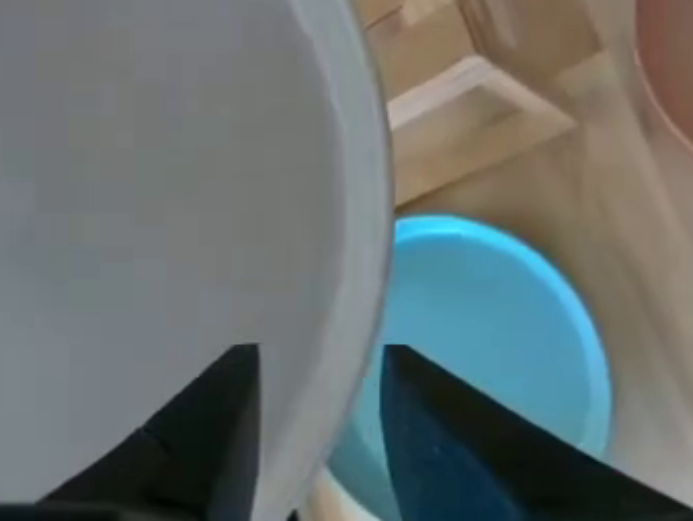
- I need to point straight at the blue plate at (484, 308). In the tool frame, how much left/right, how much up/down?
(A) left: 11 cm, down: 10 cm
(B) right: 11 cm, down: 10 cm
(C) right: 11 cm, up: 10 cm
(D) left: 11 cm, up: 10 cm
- B
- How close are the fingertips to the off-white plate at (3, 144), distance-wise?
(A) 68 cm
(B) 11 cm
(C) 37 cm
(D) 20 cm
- B
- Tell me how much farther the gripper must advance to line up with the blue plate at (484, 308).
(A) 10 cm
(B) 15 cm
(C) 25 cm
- C
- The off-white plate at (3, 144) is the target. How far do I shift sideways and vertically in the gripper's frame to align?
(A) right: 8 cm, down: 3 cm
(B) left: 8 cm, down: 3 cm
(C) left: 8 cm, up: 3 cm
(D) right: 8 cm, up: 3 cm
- C
